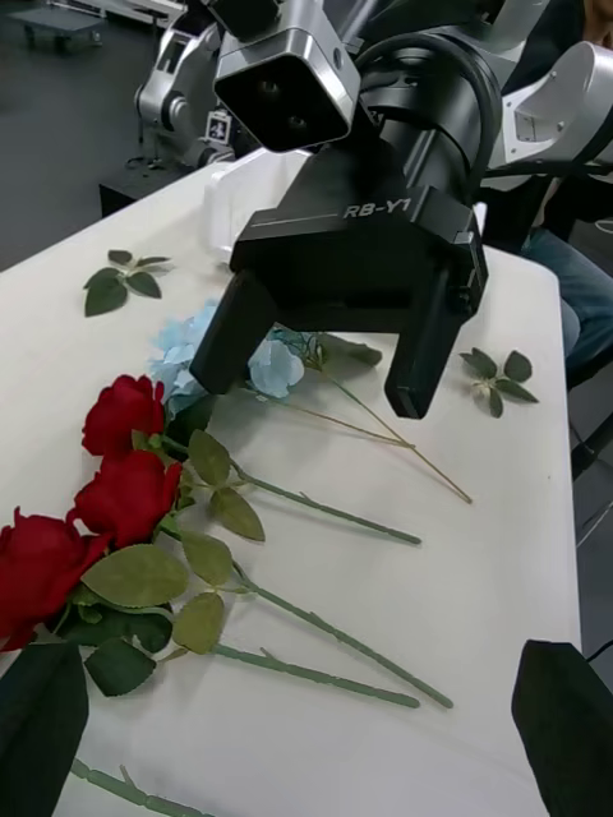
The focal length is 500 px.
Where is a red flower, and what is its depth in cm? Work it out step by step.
Location: (130, 498)
Opposite edges: (104, 532), (154, 454)
Size in the image = sqrt((154 - 104)**2 + (532 - 454)**2) = 93 px
Actual size ~ 6.8 cm
Distance from the camera = focal length * actual size / size in the image = 500 * 6.8 / 93 = 36.6 cm
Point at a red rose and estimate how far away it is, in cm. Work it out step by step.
Location: (111, 424)
Opposite edges: (87, 415), (162, 415)
Size in the image = 162 - 87 = 75 px
Actual size ~ 6.3 cm
Distance from the camera = focal length * actual size / size in the image = 500 * 6.3 / 75 = 42.0 cm
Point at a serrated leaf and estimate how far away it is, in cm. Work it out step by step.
Location: (137, 575)
Opposite edges: (83, 582), (185, 571)
Size in the image = sqrt((185 - 83)**2 + (582 - 571)**2) = 103 px
Actual size ~ 7.0 cm
Distance from the camera = focal length * actual size / size in the image = 500 * 7.0 / 103 = 34.0 cm
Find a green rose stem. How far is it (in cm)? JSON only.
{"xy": [127, 789], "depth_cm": 27.9}
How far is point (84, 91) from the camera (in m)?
3.630
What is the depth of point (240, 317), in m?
0.245
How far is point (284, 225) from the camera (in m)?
0.229
